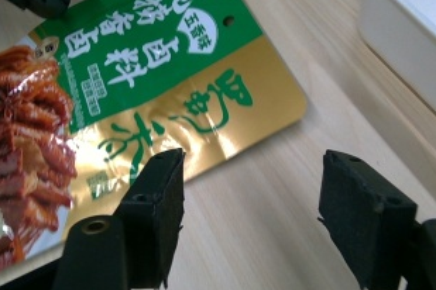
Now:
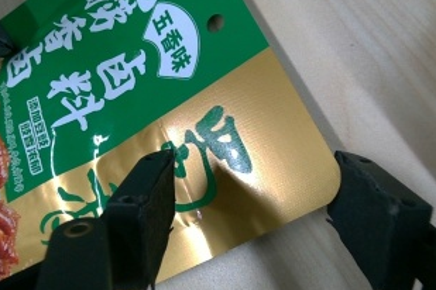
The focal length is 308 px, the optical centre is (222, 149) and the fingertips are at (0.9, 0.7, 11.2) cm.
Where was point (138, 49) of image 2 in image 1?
[173, 36]
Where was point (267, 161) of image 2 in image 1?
[263, 98]
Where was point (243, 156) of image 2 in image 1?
[247, 97]
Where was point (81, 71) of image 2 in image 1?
[130, 47]
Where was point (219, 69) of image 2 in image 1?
[230, 47]
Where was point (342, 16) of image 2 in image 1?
[306, 24]
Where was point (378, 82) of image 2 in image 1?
[327, 61]
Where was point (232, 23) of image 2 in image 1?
[239, 20]
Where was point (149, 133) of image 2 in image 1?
[181, 87]
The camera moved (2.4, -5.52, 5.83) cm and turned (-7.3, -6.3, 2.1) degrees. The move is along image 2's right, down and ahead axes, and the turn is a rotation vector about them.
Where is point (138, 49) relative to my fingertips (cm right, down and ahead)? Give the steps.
Same point in image 1: (173, 36)
Lens distortion: small
With the camera's turn undone = (173, 36) rotated by (7.3, 6.3, -2.1) degrees = (200, -8)
Shift in x = 200 - 138 = 62 px
Pixels from centre = 200 - 222 = -22 px
Depth = (focal length · move right - pixels from centre · move ahead) / shift = (308 · 2.4 - (-22) · 5.83) / 62 = (739.2 - (-128.26)) / 62 = 867.46 / 62 = 14.0 cm
Right of the camera = (x - centre x) · depth / focal length = (138 - 222) · 14.0 / 308 = -3.8 cm
Down from the camera = (y - centre y) · depth / focal length = (49 - 149) · 14.0 / 308 = -4.5 cm
From the fingertips = (right, down, depth) - fingertips = (-3.8, -4.5, 14.0) - (0.9, 0.7, 11.2) = (-4.7, -5.2, 2.8) cm
Is that point where the fingertips would close? no
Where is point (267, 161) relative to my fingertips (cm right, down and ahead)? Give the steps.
Same point in image 1: (263, 98)
Lens distortion: small
With the camera's turn undone = (263, 98) rotated by (7.3, 6.3, -2.1) degrees = (297, 53)
Shift in y = 53 - 161 = -108 px
Pixels from centre = 53 - 149 = -96 px
Depth = (focal length · move down - pixels from centre · move ahead) / shift = (308 · (-5.52) - (-96) · 5.83) / (-108) = (-1700.16 - (-559.68)) / (-108) = -1140.48 / (-108) = 10.6 cm
Right of the camera = (x - centre x) · depth / focal length = (267 - 222) · 10.6 / 308 = 1.5 cm
Down from the camera = (y - centre y) · depth / focal length = (161 - 149) · 10.6 / 308 = 0.4 cm
From the fingertips = (right, down, depth) - fingertips = (1.5, 0.4, 10.6) - (0.9, 0.7, 11.2) = (0.6, -0.3, -0.6) cm
Is that point where the fingertips would close? yes
